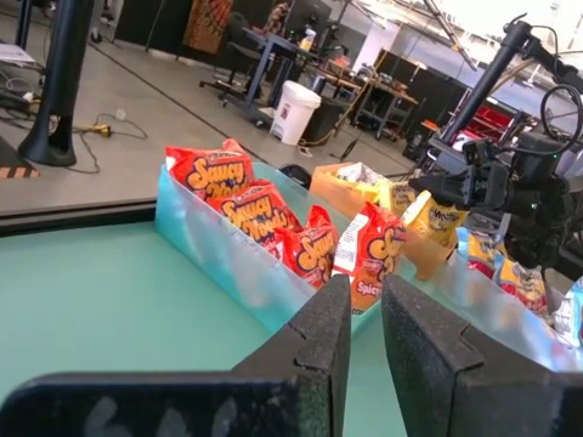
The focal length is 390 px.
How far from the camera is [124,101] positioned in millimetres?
3462

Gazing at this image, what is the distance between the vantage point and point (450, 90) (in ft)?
15.355

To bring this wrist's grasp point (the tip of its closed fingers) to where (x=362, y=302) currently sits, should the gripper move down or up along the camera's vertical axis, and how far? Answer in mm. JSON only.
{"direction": "down", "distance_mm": 57}

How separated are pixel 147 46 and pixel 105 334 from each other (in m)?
5.197

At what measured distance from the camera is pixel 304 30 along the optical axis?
159.55 inches

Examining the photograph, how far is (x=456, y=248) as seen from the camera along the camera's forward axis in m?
0.580

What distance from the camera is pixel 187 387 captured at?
36 millimetres

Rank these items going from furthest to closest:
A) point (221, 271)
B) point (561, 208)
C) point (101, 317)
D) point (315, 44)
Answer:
point (315, 44), point (561, 208), point (221, 271), point (101, 317)

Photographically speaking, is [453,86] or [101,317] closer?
[101,317]

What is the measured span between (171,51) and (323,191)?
488.8 cm

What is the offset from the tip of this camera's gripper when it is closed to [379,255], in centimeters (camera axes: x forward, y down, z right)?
(25.4, 1.4, 6.1)

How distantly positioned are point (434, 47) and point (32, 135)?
4009 mm

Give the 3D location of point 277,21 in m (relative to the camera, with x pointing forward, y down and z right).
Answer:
(4.186, -2.080, -0.138)

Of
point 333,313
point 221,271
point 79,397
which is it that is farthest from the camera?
point 221,271

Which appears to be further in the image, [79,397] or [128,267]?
[128,267]

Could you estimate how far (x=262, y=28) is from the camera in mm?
4529

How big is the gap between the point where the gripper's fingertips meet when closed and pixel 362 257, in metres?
0.252

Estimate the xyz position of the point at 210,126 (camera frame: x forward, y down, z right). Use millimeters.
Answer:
(3682, -834, -724)

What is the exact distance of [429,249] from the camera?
1.870ft

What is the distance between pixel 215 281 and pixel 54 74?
220.2cm

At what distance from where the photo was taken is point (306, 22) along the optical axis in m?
4.022

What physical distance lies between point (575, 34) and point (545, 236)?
13.721 feet

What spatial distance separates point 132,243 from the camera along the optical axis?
0.398m

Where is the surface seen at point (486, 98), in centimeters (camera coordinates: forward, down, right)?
(109.6, -35.0, 57.0)

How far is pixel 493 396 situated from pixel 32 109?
3166 millimetres

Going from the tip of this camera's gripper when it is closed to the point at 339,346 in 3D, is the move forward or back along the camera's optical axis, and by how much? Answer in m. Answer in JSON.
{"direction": "back", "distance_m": 0.040}
